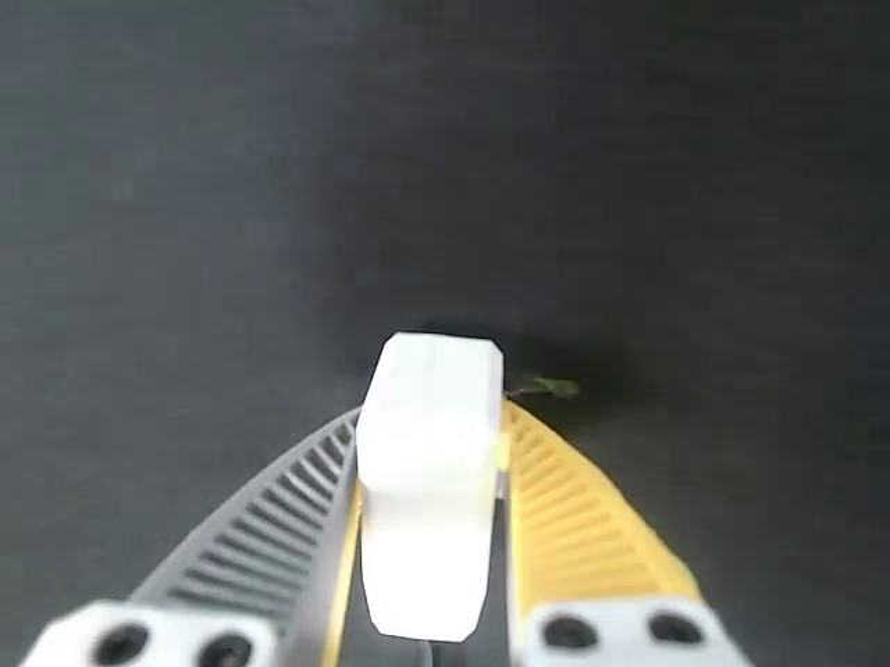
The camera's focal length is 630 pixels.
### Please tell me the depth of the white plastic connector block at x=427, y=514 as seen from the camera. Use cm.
10.5 cm

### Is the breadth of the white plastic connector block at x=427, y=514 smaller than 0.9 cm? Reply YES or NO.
NO

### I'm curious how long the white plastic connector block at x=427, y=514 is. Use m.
0.059 m

